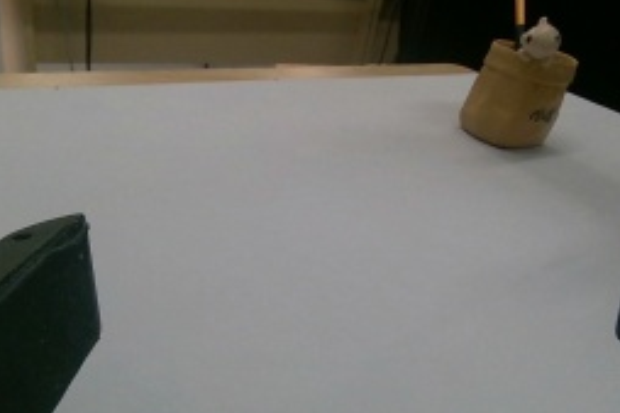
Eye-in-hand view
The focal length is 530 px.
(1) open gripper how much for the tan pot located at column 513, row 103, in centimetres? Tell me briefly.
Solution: About 7.5 centimeters across.
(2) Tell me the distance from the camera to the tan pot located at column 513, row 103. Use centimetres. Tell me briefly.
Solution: Around 43.6 centimeters.
